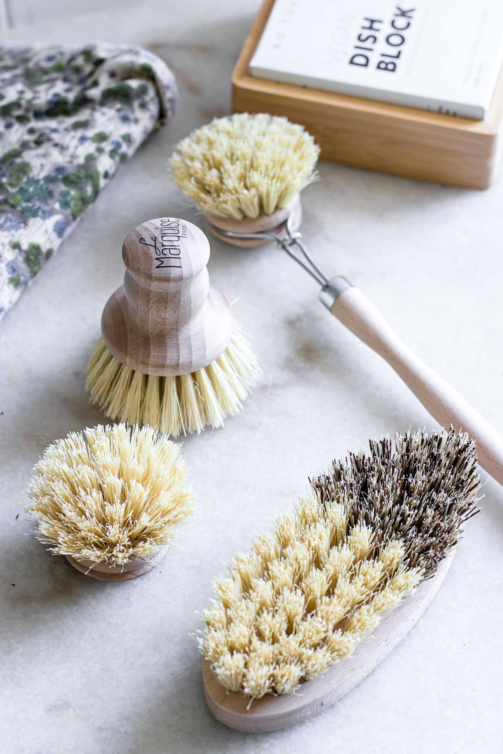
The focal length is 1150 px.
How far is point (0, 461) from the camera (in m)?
0.40
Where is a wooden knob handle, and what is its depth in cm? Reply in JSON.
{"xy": [166, 302], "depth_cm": 36.9}
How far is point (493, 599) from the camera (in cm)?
37.3
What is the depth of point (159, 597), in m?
0.37
